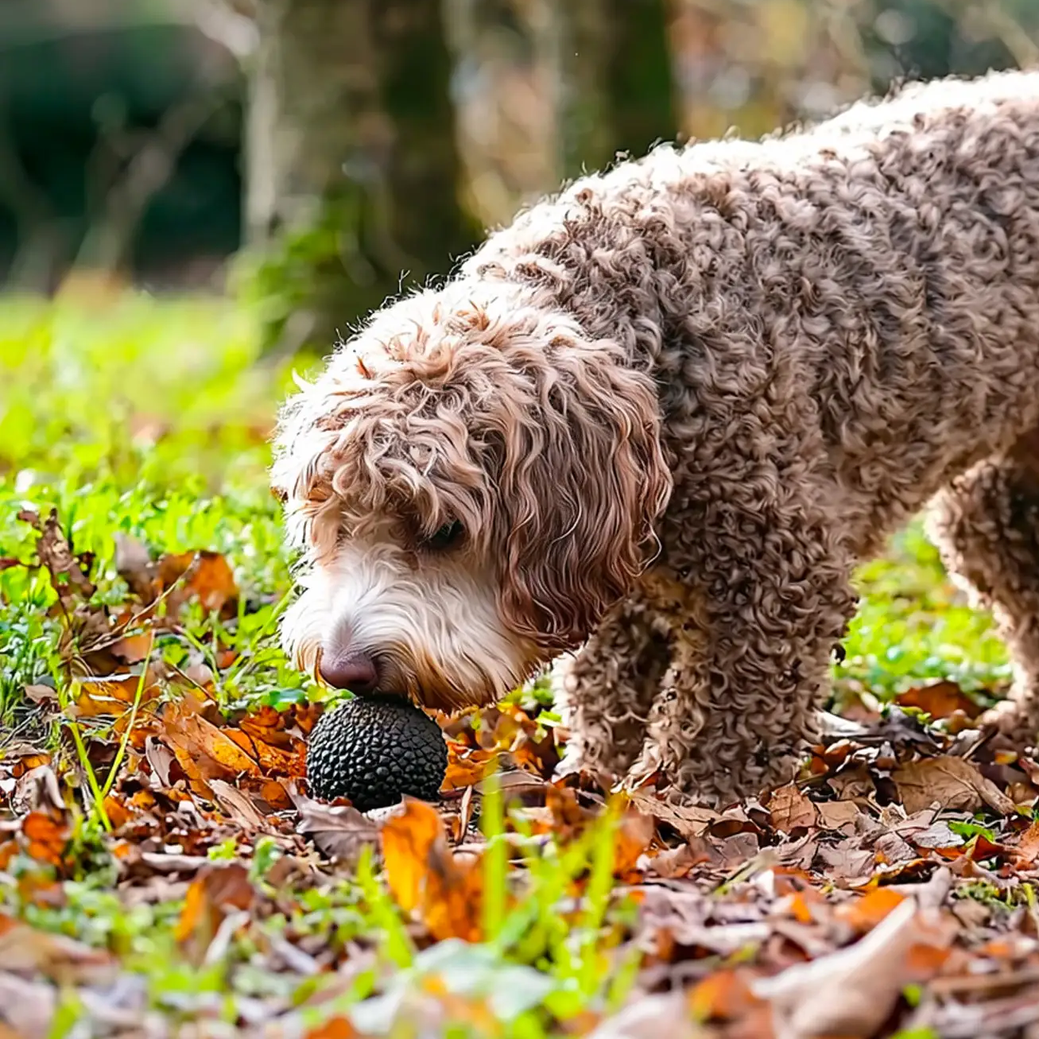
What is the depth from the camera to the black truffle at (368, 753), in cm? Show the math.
Edges: (307, 753), (447, 753)
Physical size across the view ~ 26.8 cm
Size in the image = 447 - 307 = 140 px
Focal length ~ 1860 px
Distance = focal length * physical size / size in the image = 1860 * 26.8 / 140 = 356.1 cm
